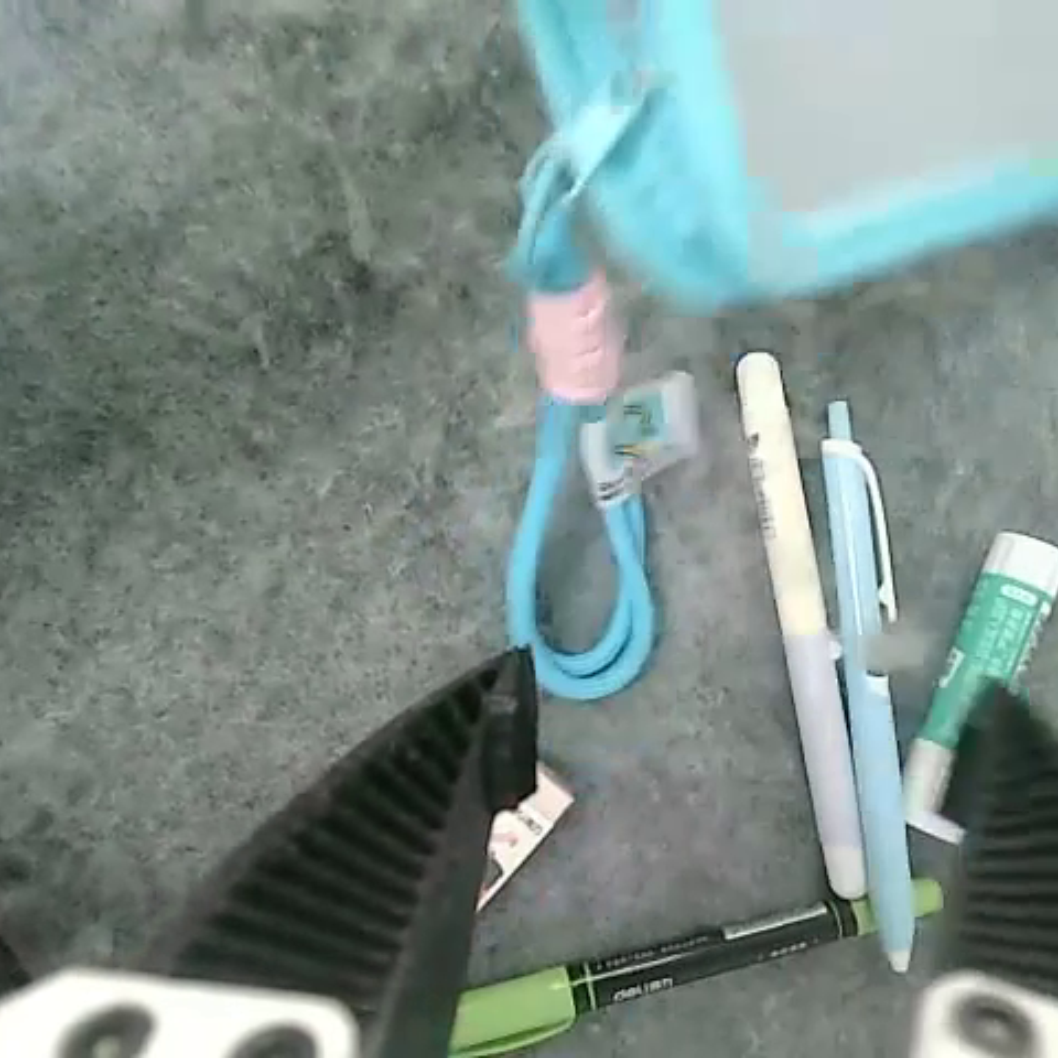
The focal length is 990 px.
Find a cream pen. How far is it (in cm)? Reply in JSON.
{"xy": [796, 596], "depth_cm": 25.4}
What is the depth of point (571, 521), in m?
0.25
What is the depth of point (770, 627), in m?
0.26
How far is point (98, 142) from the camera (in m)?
0.23
